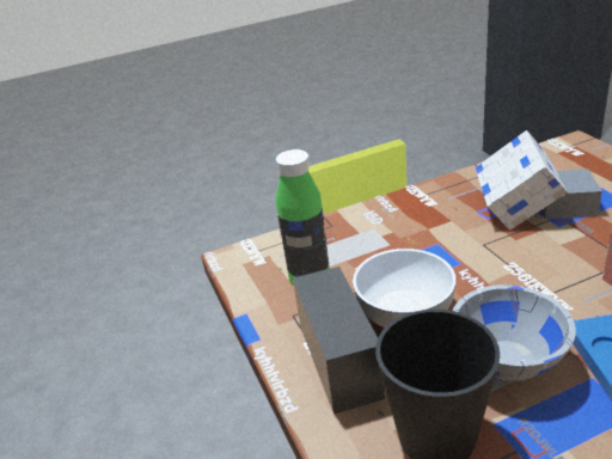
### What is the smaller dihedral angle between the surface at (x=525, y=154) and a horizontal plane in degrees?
38°

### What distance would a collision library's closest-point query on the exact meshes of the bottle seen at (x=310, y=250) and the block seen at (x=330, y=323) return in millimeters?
54 mm

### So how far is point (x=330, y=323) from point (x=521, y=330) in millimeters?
169 mm

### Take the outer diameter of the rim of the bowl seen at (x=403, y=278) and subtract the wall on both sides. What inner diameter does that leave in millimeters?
89 mm

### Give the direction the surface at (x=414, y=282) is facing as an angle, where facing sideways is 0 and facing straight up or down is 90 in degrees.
41°

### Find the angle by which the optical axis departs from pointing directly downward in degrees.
57°

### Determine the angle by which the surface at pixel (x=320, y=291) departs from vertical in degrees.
90°

